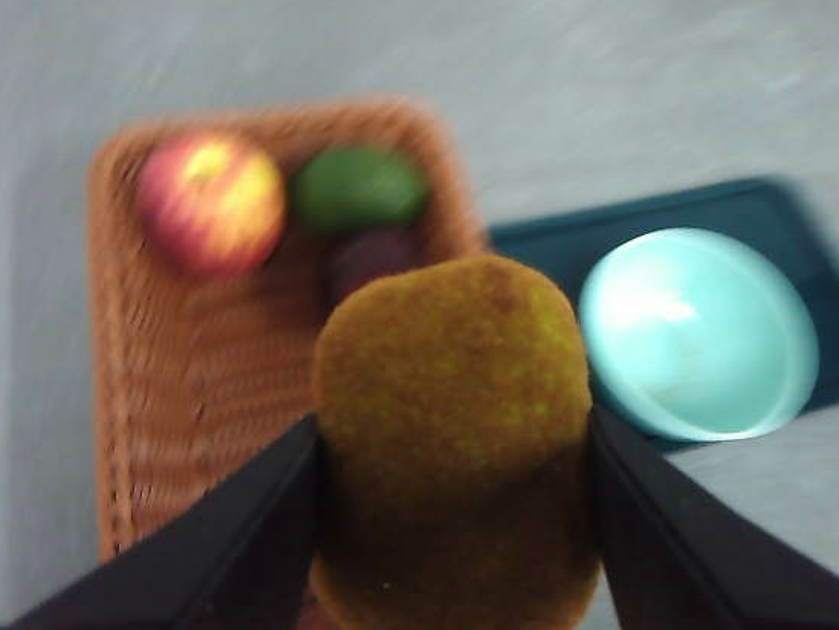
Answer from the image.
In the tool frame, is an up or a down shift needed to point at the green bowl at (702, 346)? In gripper coordinates, the vertical direction toward the green bowl at (702, 346) is down.
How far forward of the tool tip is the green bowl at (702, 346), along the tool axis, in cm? Ignoring sideways offset, the green bowl at (702, 346) is ahead of the fingertips along the tool axis by 28.2 cm.
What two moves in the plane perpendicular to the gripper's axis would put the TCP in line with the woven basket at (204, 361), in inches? The alignment correction needed for the woven basket at (204, 361) in gripper coordinates is 5.5 in to the left and 4.4 in down.
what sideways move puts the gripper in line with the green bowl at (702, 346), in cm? For the fingers to line up with the green bowl at (702, 346), the hand should shift 15.1 cm to the right.
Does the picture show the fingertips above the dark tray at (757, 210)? No.
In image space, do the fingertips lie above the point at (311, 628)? Yes.
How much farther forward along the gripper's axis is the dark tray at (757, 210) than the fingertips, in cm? For the fingertips to be even with the dark tray at (757, 210), the arm must advance 37.0 cm.
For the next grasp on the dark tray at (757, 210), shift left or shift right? To grasp the dark tray at (757, 210), the jaws have to slide right.
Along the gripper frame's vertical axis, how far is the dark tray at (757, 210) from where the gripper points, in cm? The TCP, moving up or down in the tool frame to center on the dark tray at (757, 210), needs to go 6.6 cm down.
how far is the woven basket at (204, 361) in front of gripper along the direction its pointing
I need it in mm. Only counting the approach direction, the woven basket at (204, 361) is forward of the fingertip plane by 231 mm.
